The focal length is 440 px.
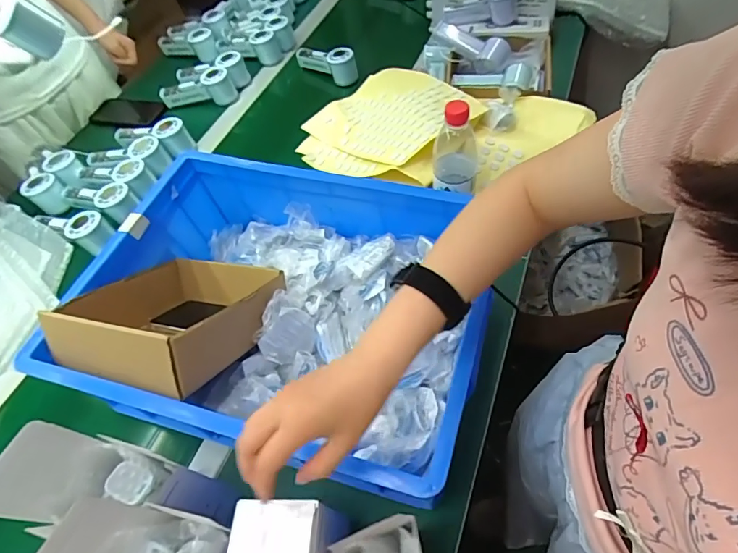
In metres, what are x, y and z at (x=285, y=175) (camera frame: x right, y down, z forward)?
(-0.111, -0.137, 0.614)

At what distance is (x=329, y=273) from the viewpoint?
575 mm

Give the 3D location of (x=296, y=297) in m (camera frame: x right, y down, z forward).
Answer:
(-0.093, 0.027, 0.590)

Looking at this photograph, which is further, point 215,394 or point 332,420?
point 215,394

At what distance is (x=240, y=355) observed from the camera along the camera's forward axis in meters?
0.54

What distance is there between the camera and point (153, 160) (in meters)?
0.85

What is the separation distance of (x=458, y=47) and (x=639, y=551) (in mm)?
861

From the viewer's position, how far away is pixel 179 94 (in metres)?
0.98

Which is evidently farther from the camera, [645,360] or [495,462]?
[495,462]

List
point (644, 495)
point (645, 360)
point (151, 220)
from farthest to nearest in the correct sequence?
point (151, 220) → point (644, 495) → point (645, 360)

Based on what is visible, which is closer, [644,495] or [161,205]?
[644,495]

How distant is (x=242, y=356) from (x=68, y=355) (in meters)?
0.18

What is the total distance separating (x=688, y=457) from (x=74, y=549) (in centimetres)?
40.3

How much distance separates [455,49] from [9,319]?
2.869ft

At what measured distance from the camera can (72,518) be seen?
0.34 metres

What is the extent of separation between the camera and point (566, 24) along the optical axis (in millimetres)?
921

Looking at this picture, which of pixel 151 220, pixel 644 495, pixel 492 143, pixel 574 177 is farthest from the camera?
pixel 492 143

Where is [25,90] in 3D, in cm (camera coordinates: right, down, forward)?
(-65.2, -35.6, 91.0)

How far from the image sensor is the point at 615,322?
97.1 centimetres

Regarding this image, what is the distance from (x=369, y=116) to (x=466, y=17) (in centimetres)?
34.4

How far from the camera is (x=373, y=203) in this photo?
1.976 feet

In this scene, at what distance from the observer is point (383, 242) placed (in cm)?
60.5

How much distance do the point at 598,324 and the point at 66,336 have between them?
3.254ft
